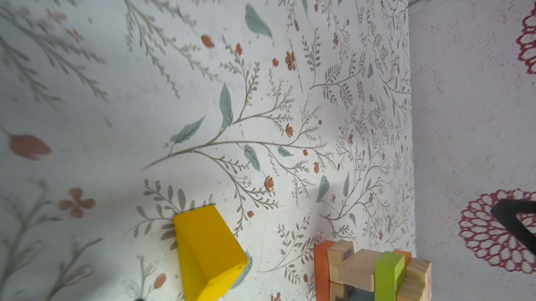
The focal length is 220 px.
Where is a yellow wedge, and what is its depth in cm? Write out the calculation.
Position in the image: (210, 256)
Edge pixels: (179, 263), (244, 252)
Size in the image = √((244 - 179)² + (263 - 252)²) = 66 px
Real size ≈ 3.7 cm
Distance = focal length · real size / size in the image = 220 · 3.7 / 66 = 12.3 cm
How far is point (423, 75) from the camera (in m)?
0.566
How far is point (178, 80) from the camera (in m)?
0.132
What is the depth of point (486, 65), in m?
0.491
